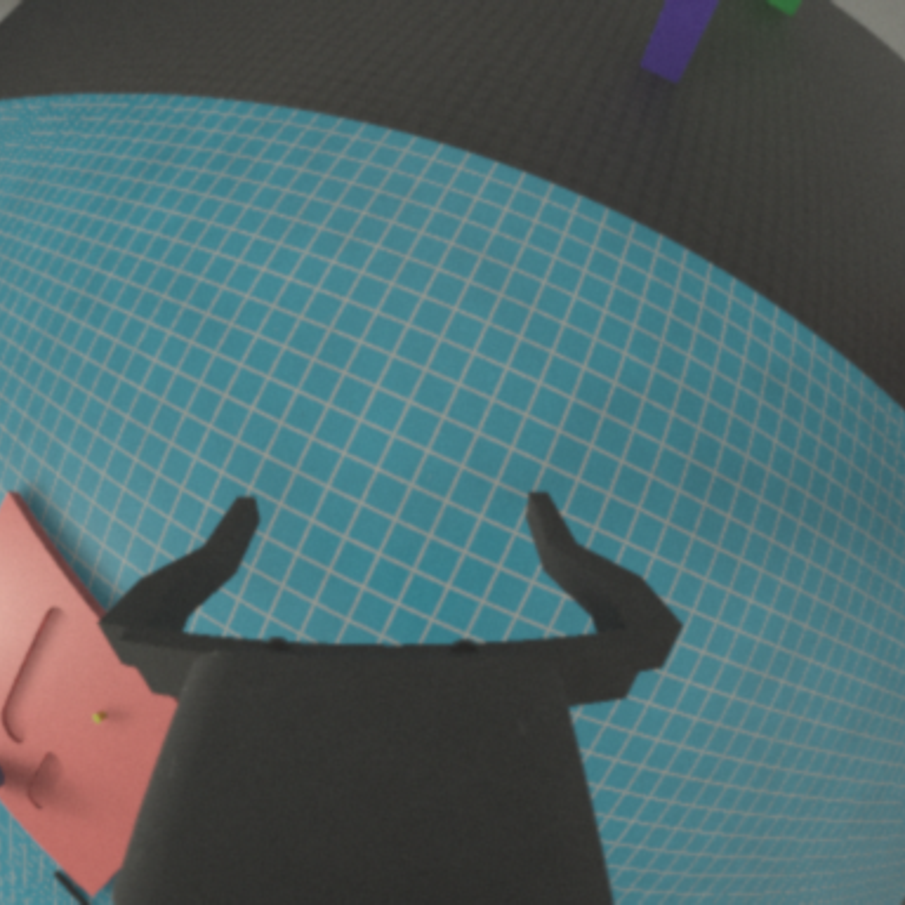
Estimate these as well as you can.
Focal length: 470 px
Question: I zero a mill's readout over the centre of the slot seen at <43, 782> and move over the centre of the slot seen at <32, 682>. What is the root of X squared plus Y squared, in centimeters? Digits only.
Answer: 7.1

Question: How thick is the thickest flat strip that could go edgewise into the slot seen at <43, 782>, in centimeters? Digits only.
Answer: 1.5

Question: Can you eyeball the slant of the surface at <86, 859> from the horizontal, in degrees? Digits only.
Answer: 0

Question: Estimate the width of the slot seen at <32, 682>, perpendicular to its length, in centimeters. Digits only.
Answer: 2.3

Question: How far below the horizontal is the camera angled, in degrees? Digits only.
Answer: 82

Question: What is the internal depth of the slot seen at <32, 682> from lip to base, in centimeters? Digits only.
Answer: 0.4

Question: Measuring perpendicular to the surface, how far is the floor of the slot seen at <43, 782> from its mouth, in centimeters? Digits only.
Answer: 0.3

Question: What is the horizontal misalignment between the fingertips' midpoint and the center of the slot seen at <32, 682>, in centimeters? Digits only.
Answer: 22.9

